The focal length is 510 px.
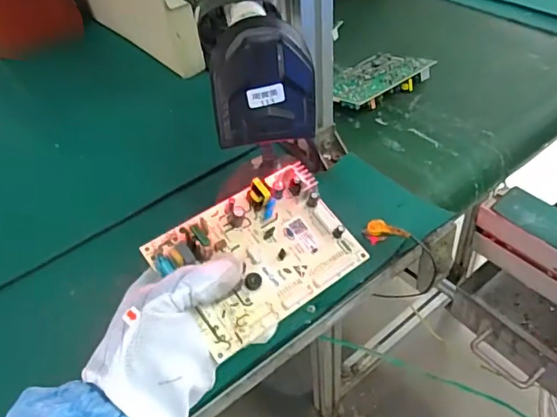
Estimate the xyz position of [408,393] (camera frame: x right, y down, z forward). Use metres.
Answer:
(0.289, 0.412, 1.131)

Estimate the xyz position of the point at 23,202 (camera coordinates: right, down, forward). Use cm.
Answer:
(-28.5, -0.7, 56.8)

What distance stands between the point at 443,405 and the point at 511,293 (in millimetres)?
658

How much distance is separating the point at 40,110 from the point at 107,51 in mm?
185

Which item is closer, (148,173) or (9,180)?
(9,180)

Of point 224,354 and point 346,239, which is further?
point 346,239

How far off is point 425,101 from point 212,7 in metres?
0.330

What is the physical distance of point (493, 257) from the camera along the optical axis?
19.25 inches

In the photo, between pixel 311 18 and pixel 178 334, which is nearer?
pixel 178 334

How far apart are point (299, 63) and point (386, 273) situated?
0.211 metres

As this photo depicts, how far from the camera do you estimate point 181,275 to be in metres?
0.317

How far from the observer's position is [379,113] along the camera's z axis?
24.83 inches

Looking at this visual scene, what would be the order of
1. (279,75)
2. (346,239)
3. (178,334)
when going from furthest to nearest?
(346,239) → (279,75) → (178,334)

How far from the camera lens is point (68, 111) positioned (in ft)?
2.312

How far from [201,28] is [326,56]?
0.150 m

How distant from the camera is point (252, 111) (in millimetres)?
353

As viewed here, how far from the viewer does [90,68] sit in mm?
798

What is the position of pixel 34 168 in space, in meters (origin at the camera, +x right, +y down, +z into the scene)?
(-0.293, -0.048, 0.609)

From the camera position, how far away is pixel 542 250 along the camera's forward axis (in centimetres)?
43.3

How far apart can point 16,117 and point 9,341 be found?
1.236 ft

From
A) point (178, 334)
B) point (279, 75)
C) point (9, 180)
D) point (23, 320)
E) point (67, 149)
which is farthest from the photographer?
point (67, 149)

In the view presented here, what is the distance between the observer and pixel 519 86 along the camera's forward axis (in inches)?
25.35

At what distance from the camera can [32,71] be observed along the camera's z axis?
2.685 feet
